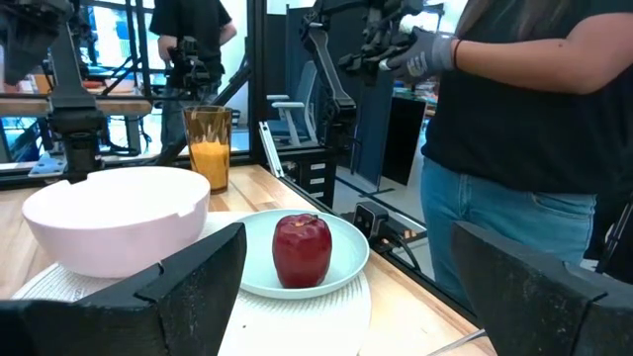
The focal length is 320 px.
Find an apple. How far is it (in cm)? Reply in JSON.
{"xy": [302, 238], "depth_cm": 32.5}
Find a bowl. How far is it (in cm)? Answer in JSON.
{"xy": [93, 235], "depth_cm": 29.6}
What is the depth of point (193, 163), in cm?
60.9
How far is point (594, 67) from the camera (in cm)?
45.3
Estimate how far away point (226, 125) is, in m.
0.594
